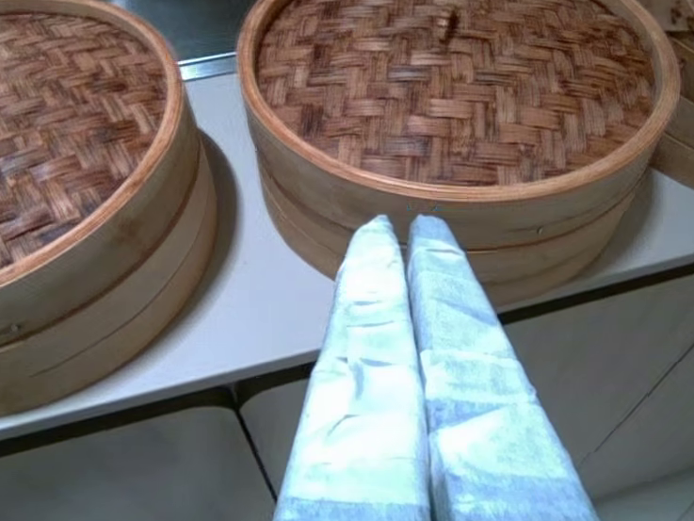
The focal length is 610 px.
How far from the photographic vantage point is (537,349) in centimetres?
43.7

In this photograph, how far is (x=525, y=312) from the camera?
394mm

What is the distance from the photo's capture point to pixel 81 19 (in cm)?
37.9

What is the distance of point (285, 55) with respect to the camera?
354 millimetres
